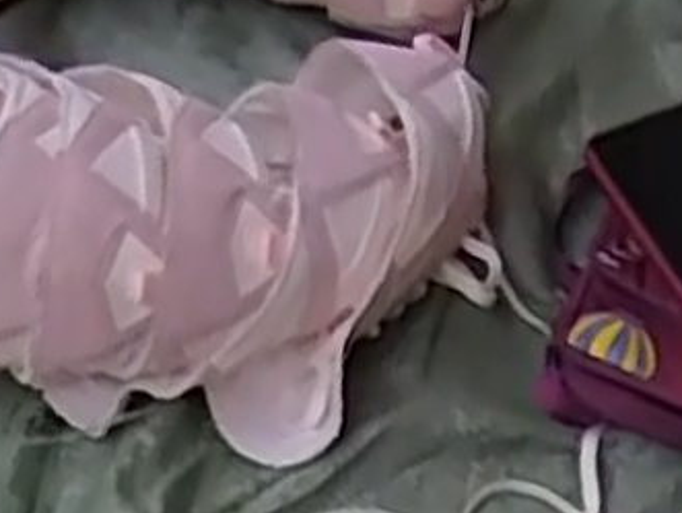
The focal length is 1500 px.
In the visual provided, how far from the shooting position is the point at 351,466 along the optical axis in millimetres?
789

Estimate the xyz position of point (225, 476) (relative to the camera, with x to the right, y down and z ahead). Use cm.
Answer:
(-6.0, 11.4, 79.2)

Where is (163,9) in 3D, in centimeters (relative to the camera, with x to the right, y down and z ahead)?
(-11.5, -16.1, 96.4)

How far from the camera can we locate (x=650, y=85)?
94.0cm

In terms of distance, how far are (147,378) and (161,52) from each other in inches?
9.59

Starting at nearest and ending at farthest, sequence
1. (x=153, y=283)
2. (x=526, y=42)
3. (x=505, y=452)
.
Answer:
(x=153, y=283), (x=505, y=452), (x=526, y=42)

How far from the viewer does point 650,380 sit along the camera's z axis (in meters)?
0.780

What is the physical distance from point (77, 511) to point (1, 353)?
0.096 m

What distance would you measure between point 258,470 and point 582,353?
178mm

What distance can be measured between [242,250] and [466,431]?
15.3 cm

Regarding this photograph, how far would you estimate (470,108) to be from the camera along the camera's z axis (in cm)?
79.6

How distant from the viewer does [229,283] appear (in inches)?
29.26

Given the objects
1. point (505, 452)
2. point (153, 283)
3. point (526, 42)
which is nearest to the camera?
point (153, 283)

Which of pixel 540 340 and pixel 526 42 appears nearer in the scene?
pixel 540 340

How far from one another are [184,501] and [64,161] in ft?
0.611

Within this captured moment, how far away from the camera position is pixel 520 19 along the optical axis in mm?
947

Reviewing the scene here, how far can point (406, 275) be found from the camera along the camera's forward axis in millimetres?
772

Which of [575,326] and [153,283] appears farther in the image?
[575,326]

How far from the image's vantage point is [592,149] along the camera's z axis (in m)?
0.881

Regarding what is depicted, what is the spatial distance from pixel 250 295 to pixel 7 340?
124mm

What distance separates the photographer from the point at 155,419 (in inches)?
31.17

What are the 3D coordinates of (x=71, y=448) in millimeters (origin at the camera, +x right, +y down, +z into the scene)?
(-145, 102, 810)

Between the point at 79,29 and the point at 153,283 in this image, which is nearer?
the point at 153,283
